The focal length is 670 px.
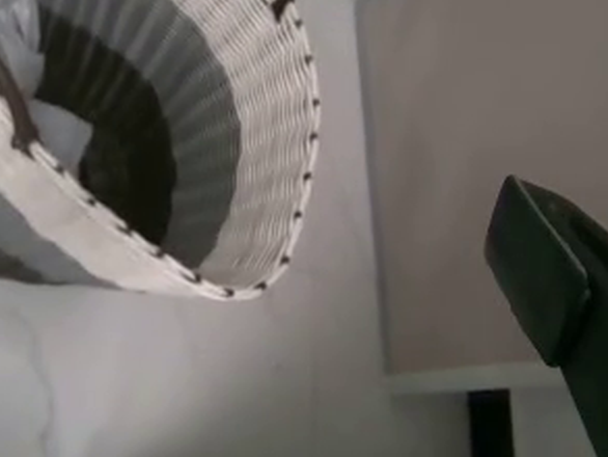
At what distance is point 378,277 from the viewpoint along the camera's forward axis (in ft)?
4.310

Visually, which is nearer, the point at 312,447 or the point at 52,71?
the point at 52,71

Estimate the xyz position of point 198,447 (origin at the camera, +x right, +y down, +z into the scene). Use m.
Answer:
(-0.164, 0.332, 1.017)

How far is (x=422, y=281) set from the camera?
124.1 cm

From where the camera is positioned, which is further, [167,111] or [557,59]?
[557,59]

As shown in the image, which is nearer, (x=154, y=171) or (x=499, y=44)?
(x=154, y=171)

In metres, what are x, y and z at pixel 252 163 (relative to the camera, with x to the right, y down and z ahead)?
(-0.061, -0.074, 0.758)

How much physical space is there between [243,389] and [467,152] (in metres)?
0.556

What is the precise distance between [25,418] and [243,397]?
351 mm

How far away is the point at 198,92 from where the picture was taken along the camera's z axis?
836mm

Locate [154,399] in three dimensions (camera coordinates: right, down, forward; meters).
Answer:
(-0.226, 0.256, 0.990)

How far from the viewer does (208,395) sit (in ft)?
3.434

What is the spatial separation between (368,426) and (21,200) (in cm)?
82.0

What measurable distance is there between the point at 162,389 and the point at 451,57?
0.782 metres

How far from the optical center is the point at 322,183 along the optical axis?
129.4 cm

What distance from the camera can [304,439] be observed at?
1.137m

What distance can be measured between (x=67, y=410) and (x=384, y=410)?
58.8cm

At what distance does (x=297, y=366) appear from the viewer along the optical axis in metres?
1.160

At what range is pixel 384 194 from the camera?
1334 mm

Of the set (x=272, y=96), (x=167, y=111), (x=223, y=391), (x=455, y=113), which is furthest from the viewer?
(x=455, y=113)

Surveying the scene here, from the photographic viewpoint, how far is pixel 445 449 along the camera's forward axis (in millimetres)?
1317

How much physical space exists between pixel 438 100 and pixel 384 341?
17.76 inches

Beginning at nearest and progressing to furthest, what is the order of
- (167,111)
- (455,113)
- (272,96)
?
(272,96) < (167,111) < (455,113)
